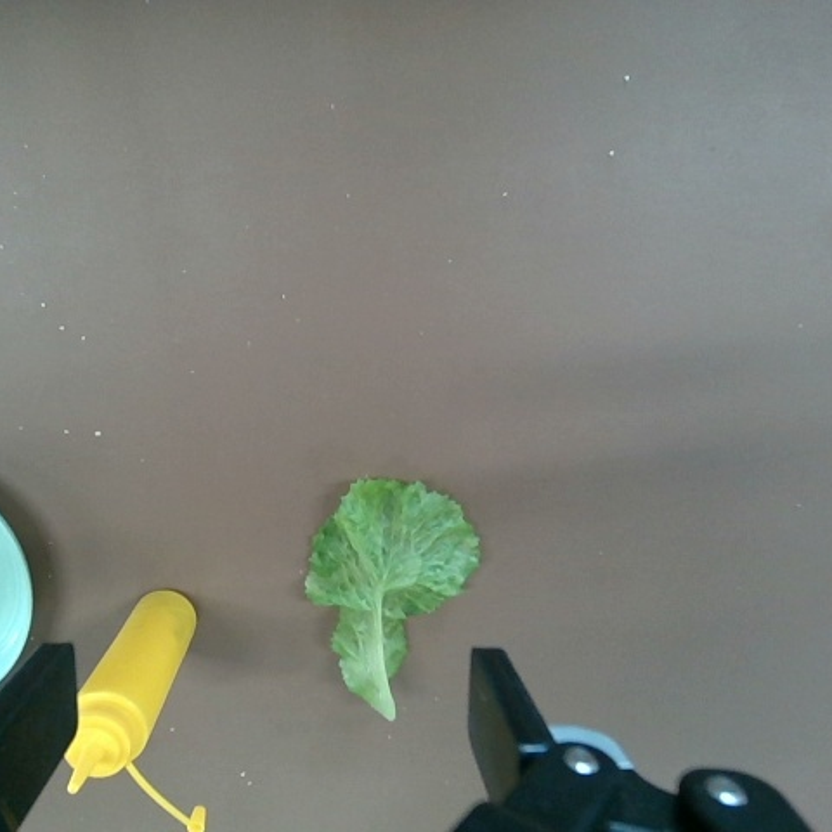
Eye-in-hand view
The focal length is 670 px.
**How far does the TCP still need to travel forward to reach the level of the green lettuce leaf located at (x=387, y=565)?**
about 299 millimetres

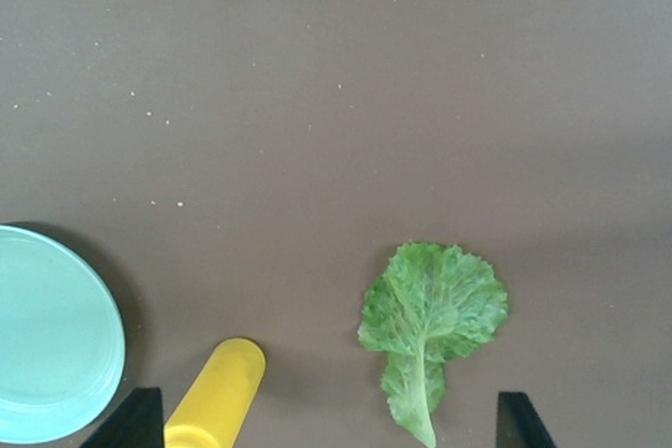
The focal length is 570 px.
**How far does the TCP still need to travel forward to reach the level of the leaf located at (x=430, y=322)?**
about 295 millimetres

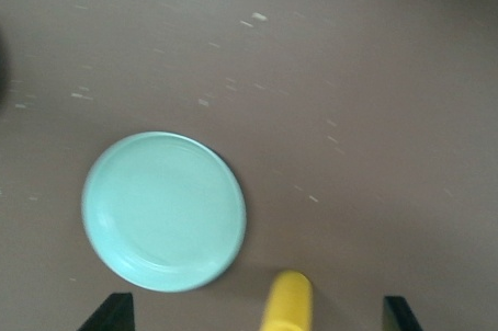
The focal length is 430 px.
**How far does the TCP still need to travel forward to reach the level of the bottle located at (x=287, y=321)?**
about 234 millimetres

